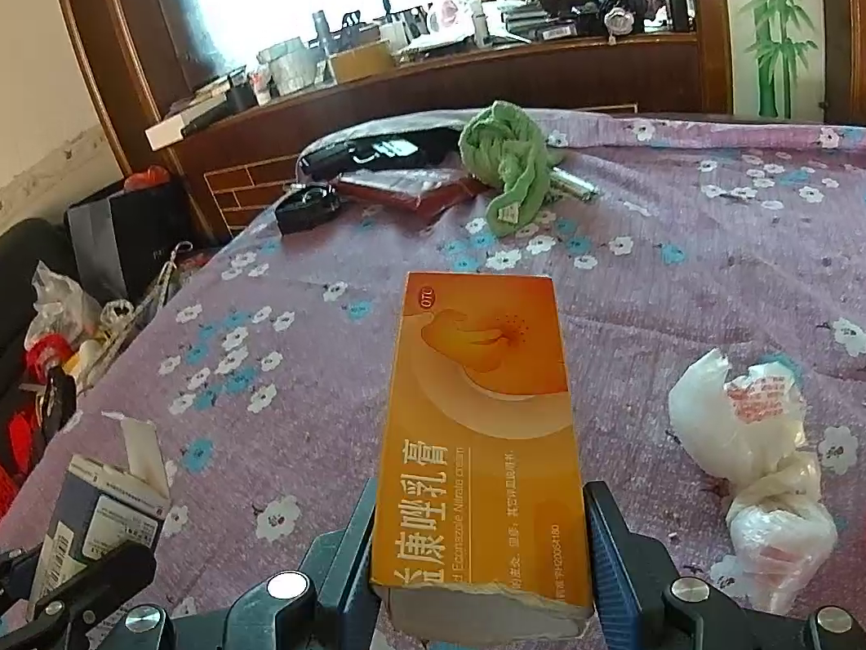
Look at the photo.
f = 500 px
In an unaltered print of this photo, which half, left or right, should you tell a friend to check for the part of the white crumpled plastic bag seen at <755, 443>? right
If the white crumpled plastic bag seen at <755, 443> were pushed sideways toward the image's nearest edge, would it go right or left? right
